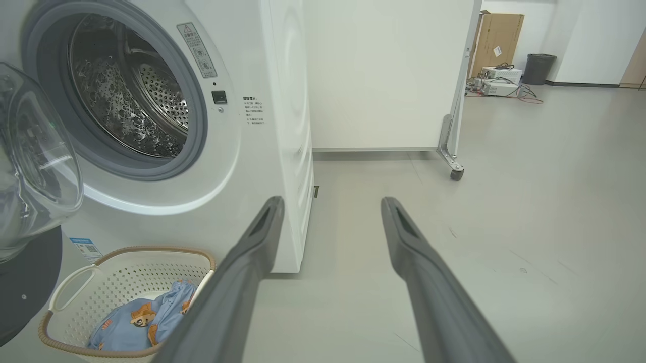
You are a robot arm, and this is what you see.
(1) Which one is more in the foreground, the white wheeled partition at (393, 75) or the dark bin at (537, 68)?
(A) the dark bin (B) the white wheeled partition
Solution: (B)
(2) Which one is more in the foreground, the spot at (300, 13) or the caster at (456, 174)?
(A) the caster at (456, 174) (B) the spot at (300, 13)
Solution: (B)
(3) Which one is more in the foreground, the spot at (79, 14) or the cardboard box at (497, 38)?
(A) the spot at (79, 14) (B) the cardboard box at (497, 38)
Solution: (A)
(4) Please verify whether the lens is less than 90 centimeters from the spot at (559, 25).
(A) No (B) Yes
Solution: (A)
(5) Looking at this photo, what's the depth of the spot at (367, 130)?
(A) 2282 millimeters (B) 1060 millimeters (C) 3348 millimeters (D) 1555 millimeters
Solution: (B)
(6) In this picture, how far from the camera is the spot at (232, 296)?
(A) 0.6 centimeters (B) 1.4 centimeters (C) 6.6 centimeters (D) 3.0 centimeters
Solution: (C)
